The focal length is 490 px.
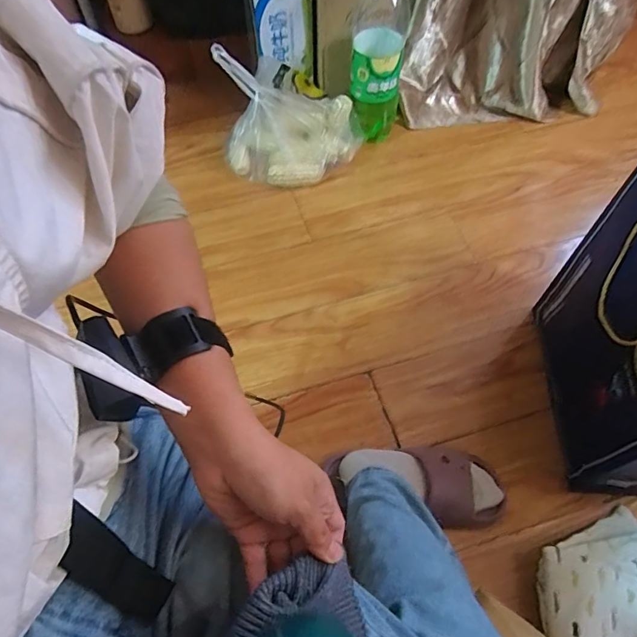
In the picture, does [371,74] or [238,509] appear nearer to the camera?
[238,509]

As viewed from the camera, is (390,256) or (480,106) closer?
(390,256)

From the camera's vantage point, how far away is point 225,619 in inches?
12.83

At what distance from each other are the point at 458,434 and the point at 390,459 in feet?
0.48

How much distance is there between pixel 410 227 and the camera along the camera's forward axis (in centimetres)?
99.6

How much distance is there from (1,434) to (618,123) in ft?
4.52

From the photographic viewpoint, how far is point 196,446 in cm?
31.3

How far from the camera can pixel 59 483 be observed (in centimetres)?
24.5

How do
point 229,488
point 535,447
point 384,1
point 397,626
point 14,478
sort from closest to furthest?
1. point 14,478
2. point 229,488
3. point 397,626
4. point 535,447
5. point 384,1

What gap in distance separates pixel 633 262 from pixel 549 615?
17.32 inches

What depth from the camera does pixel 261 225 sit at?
101.6 cm

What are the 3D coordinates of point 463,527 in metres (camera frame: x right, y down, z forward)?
(0.209, 0.305, 0.703)

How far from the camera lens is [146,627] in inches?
12.67

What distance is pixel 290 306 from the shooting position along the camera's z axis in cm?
89.6

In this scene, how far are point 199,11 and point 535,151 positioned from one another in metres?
0.79

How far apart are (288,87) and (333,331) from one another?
1.791 feet

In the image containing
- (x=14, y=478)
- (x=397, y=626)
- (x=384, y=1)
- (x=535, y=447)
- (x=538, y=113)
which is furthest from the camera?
(x=538, y=113)

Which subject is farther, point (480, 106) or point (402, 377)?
point (480, 106)

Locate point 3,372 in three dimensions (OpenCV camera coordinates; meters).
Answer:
(-0.121, 0.021, 0.180)

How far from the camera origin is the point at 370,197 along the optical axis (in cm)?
104.6

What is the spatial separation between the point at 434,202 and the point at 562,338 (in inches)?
15.16

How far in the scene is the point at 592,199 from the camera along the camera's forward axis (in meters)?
1.02

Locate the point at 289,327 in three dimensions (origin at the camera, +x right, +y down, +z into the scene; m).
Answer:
(-0.054, 0.018, 0.874)
